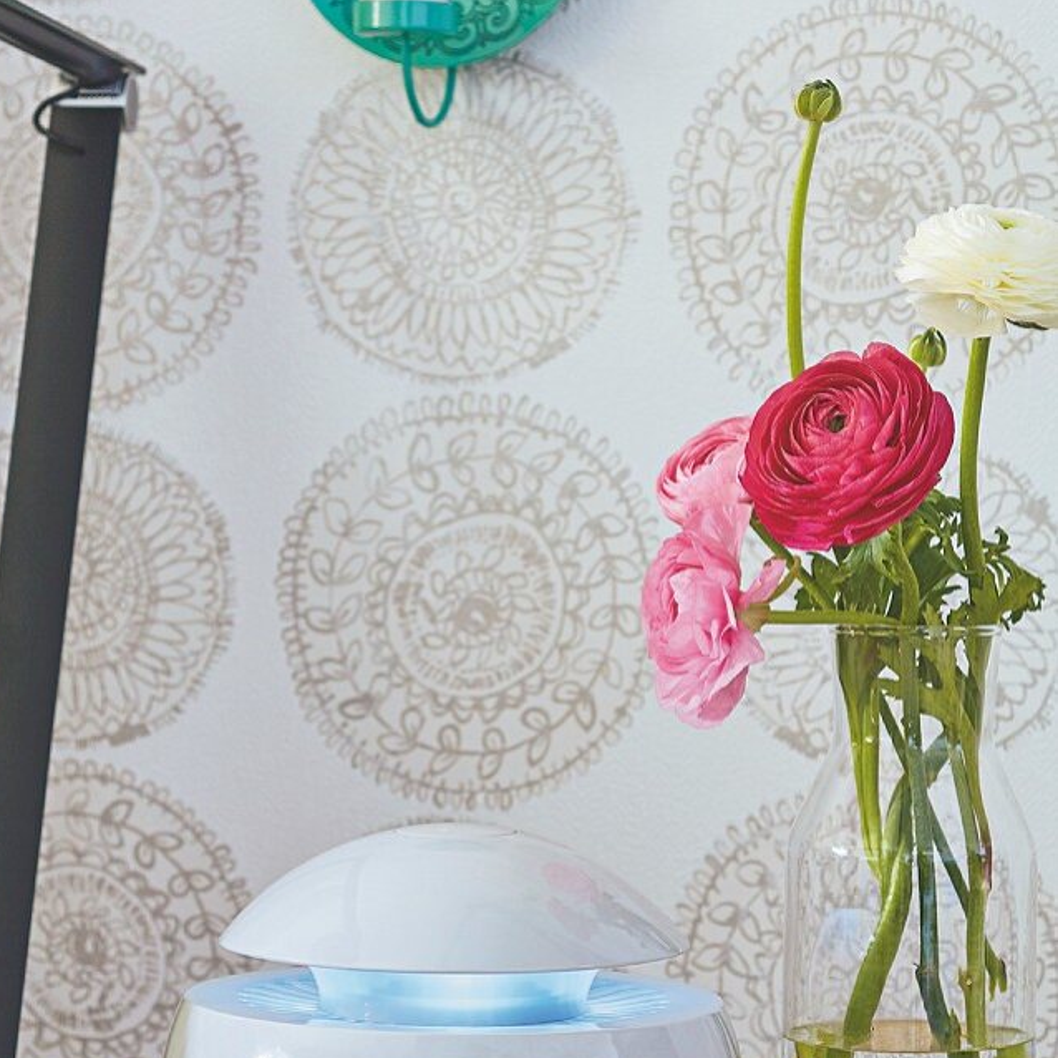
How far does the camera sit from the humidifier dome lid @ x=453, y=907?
1116 millimetres
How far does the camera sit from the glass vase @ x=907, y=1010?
1197 millimetres
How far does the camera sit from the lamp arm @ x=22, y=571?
1360 millimetres
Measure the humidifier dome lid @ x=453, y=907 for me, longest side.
150 millimetres
